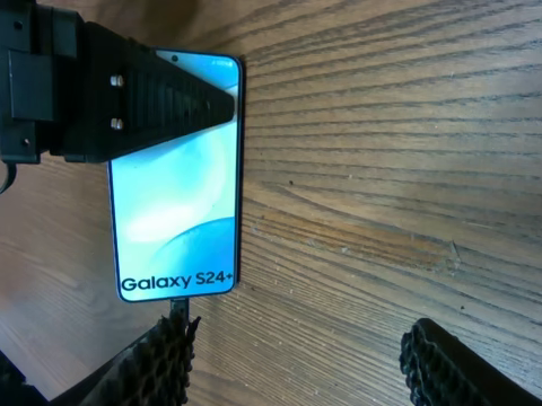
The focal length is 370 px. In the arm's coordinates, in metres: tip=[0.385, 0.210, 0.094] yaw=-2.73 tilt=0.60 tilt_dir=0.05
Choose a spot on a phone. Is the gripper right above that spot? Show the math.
Phone: at (174, 181)
Where the gripper would land: (423, 233)
Error right in the picture ≈ -0.148 m
Error up in the picture ≈ 0.016 m
Picture right, in the arm's axes = (cos(yaw), sin(yaw)) = (cos(-2.73), sin(-2.73)) = (-0.916, -0.400)
Picture up, in the arm's axes = (-sin(yaw), cos(yaw)) = (0.400, -0.916)
Move = error right * picture right + error up * picture up = -0.148 * (-0.916, -0.400) + 0.016 * (0.400, -0.916) = (0.142, 0.045) m
Goal = tip + move = (0.385, 0.210) + (0.142, 0.045) = (0.527, 0.255) m
Distance to move = sqrt(0.142^2 + 0.045^2) = 0.149 m
Lined up (within 0.02 m)? 0.149 >= 0.02, so no
